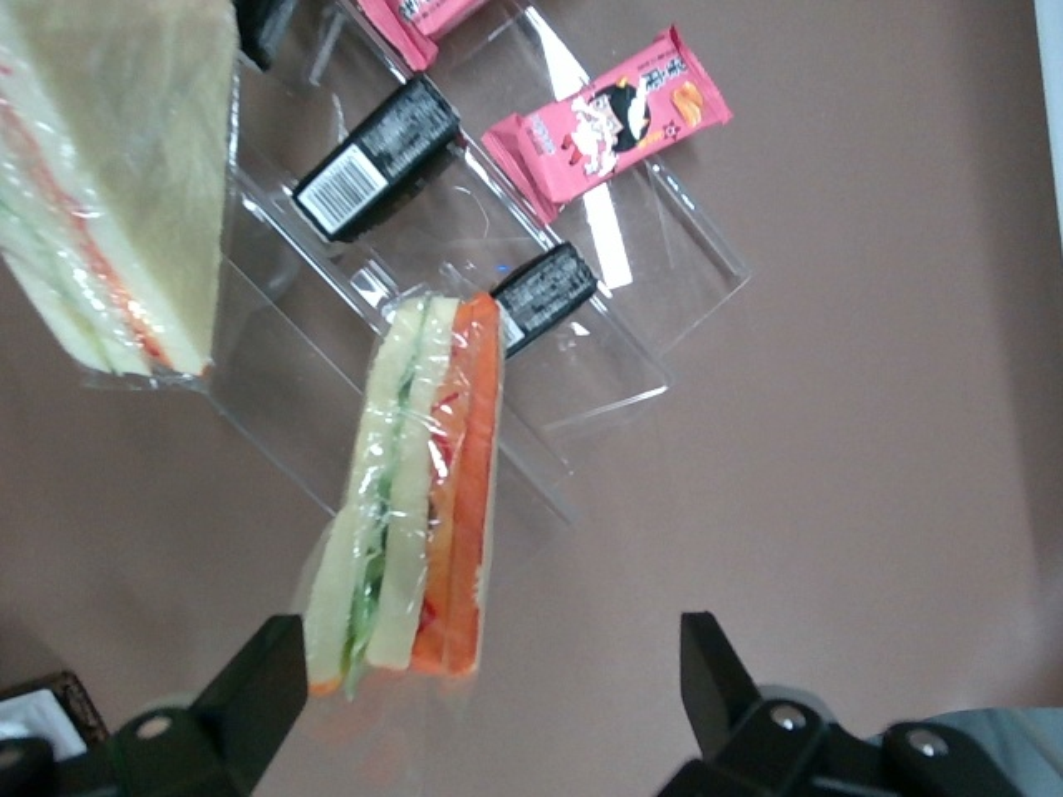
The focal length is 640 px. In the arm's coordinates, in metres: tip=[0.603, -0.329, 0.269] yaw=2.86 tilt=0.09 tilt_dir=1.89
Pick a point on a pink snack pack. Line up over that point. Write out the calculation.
Pink snack pack: pixel (658, 98)
Going straight down, the gripper lands at: (501, 513)
Offset right in the picture: about 0.086 m
Offset up in the picture: about 0.168 m
Picture right, in the arm's axes = (cos(yaw), sin(yaw)) = (cos(2.86), sin(2.86)) = (-0.961, 0.278)
Picture up, in the arm's axes = (-sin(yaw), cos(yaw)) = (-0.278, -0.961)
Move = offset right * picture right + offset up * picture up = 0.086 * (-0.961, 0.278) + 0.168 * (-0.278, -0.961) = (-0.129, -0.138) m
Goal = tip + move = (0.603, -0.329) + (-0.129, -0.138) = (0.474, -0.467) m
Distance to move = sqrt((-0.129)^2 + (-0.138)^2) = 0.189 m
Lined up to begin with (within 0.02 m)? 0.189 >= 0.02, so no
